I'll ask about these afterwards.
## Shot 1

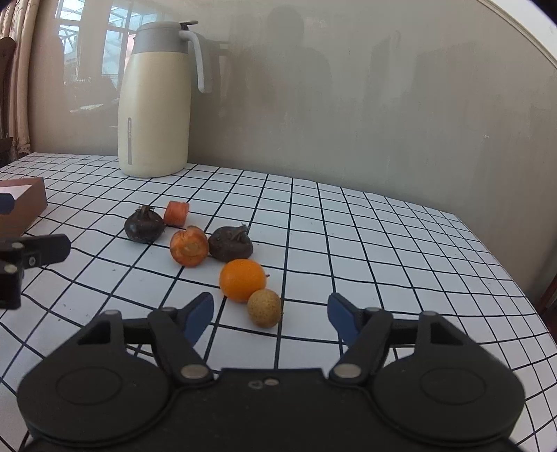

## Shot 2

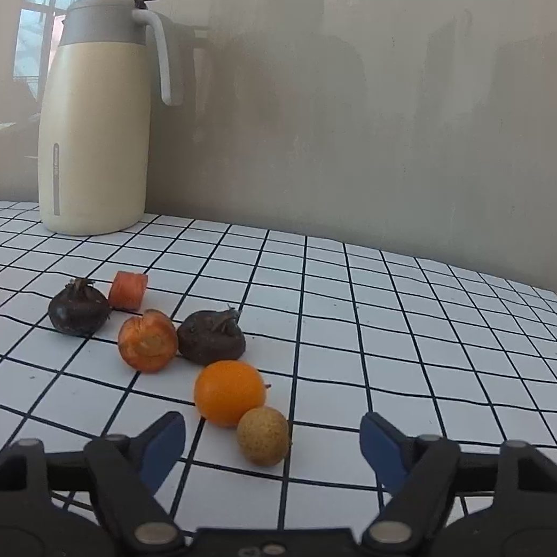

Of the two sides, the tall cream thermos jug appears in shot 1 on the left.
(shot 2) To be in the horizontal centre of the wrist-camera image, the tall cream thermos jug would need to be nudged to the right.
